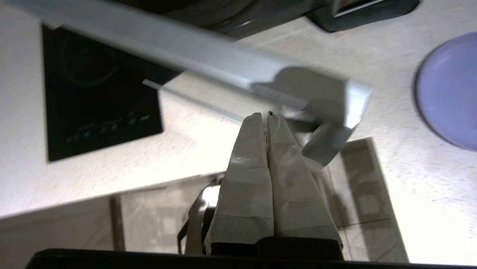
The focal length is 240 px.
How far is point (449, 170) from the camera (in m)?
0.379
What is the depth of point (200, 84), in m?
0.497
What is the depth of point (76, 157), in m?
0.552
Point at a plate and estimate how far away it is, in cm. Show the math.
Position in the image: (451, 89)
Opposite edges: (444, 42), (444, 139)
Size in pixels = 139 - 42 = 97 px
Physical size ≈ 15.6 cm
Depth = focal length * physical size / size in pixels = 240 * 15.6 / 97 = 38.6 cm
